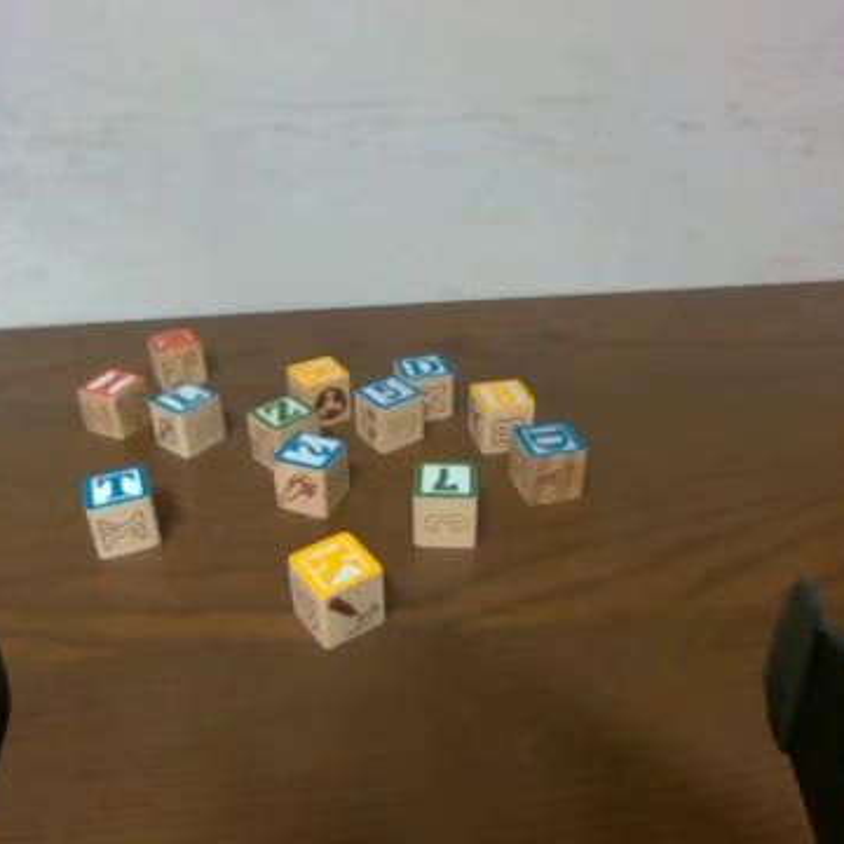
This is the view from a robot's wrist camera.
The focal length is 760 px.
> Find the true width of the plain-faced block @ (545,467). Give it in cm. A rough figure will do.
4 cm
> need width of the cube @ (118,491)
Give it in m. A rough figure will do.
0.03 m
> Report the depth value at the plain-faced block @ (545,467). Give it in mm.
383 mm
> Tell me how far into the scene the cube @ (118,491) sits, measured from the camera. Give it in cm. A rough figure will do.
36 cm
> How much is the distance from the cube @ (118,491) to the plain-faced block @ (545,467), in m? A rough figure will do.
0.21 m
